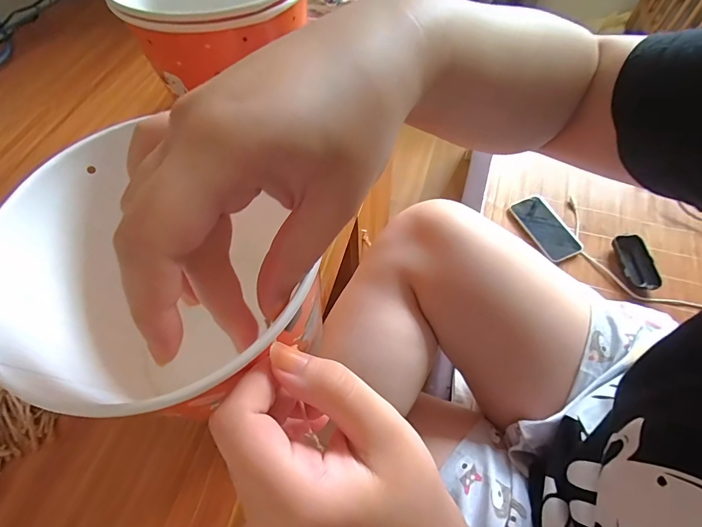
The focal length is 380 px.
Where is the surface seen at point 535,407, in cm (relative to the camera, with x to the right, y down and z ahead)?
(20.1, 15.7, 41.8)

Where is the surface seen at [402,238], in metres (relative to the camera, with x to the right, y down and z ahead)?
(0.058, -0.028, 0.429)

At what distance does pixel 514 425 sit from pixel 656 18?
1866mm

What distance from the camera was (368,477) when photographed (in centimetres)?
15.1

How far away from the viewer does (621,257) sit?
0.705 metres

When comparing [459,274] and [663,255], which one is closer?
[459,274]

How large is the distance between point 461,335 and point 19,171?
507 mm

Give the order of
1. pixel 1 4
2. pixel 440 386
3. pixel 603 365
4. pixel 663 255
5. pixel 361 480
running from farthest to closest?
1. pixel 1 4
2. pixel 663 255
3. pixel 440 386
4. pixel 603 365
5. pixel 361 480

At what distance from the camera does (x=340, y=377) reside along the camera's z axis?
159mm

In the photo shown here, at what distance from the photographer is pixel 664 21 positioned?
4.793ft

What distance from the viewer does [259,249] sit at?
16.2cm

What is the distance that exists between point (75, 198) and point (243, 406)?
166 mm

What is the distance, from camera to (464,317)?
1.387 feet

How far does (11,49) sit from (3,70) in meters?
0.046

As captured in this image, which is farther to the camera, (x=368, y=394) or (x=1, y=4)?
(x=1, y=4)

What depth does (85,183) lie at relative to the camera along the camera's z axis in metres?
0.222

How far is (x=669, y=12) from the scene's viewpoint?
4.761 ft

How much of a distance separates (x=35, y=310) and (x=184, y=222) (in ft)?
0.445

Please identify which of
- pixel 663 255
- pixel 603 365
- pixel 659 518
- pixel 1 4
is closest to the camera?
pixel 659 518

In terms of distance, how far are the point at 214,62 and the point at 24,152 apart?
27.6cm

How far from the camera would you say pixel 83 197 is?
22.3 cm

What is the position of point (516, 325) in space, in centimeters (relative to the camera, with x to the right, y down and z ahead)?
(18.1, 6.7, 41.8)

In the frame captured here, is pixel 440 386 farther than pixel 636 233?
No
